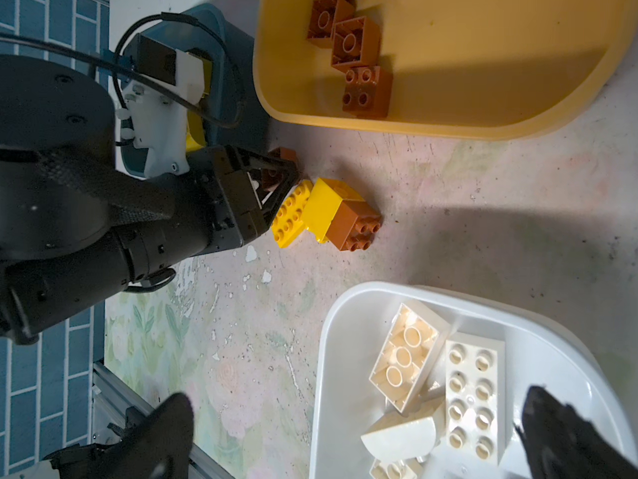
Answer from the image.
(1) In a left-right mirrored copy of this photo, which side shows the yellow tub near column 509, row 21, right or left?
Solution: Left
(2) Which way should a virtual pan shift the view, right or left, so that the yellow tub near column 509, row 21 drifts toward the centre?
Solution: Right
